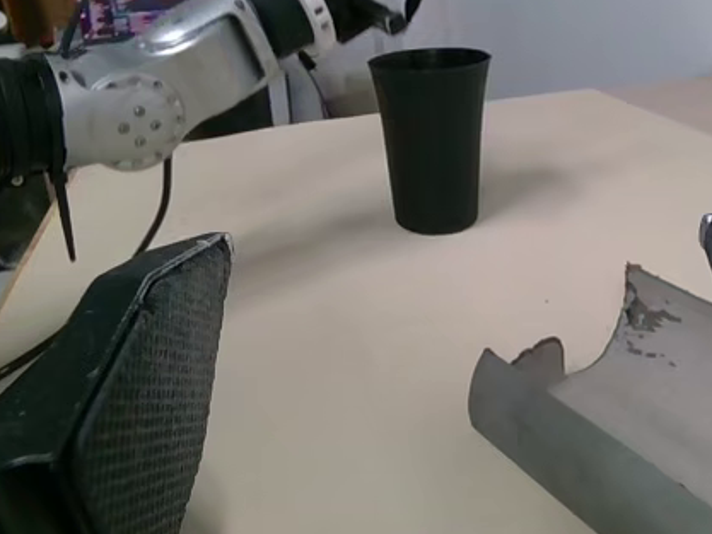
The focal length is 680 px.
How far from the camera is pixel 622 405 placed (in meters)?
0.285

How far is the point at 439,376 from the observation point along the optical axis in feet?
1.043

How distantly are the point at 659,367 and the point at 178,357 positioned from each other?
268 mm

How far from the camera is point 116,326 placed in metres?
0.069

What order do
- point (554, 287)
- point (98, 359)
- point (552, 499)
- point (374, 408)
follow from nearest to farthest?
point (98, 359)
point (552, 499)
point (374, 408)
point (554, 287)

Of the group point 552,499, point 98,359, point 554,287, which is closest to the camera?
point 98,359

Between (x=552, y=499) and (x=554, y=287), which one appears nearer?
(x=552, y=499)

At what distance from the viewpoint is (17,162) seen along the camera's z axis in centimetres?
32.7

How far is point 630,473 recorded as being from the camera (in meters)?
0.216

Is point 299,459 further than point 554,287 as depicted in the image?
No

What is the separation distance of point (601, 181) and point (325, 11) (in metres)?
0.265

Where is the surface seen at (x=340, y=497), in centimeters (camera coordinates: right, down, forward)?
(-0.5, 8.7, 26.1)

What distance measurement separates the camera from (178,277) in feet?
0.269

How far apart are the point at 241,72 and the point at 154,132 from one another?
2.32 inches

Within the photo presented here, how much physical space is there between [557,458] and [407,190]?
0.243 m

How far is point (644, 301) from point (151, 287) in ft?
0.894

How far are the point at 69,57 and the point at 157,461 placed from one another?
32.7 cm

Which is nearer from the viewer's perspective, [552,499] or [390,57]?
[552,499]

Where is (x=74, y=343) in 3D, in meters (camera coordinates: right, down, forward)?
(-0.028, 0.007, 0.068)

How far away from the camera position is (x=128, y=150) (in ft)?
1.162

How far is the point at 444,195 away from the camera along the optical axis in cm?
44.1

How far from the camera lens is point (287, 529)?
25.0 centimetres

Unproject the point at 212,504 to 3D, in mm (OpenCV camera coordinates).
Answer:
(-54, 90, 265)
